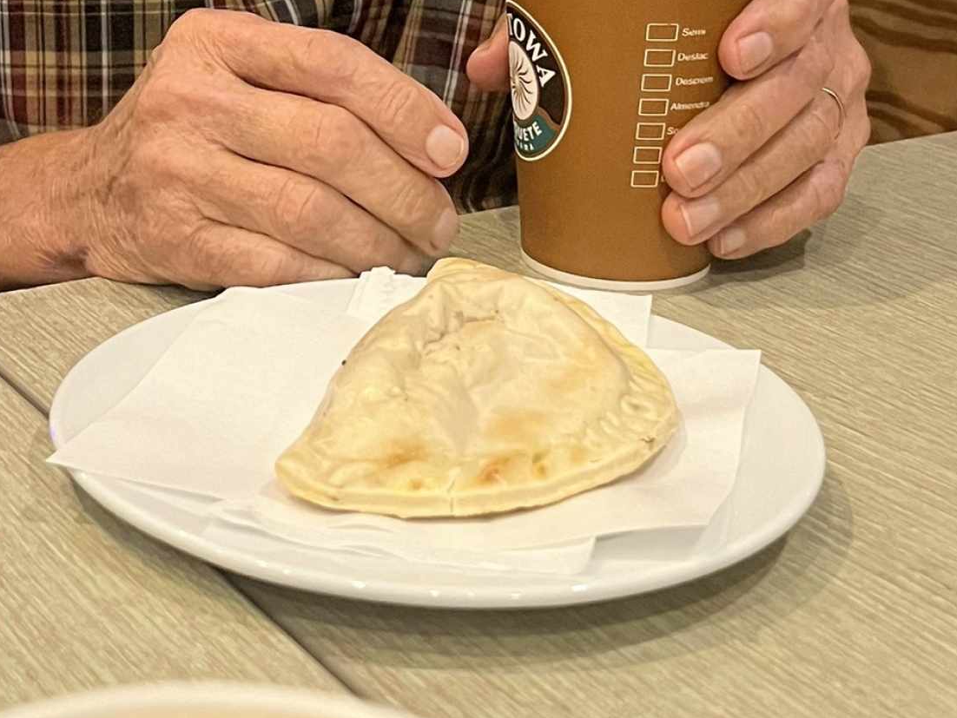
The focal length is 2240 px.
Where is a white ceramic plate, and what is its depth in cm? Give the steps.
Position in the image: (439, 586)
Endpoints: (56, 441), (801, 513)
Size in the image = √((801 - 56)² + (513 - 441)²) = 748 px
Physical size ≈ 18.5 cm
Depth = focal length × physical size / size in the image = 2240 × 18.5 / 748 = 55.4 cm
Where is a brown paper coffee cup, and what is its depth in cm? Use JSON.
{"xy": [620, 63], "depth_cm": 71.4}
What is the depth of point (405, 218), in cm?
73.0
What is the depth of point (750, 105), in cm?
74.8
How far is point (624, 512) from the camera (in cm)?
55.8
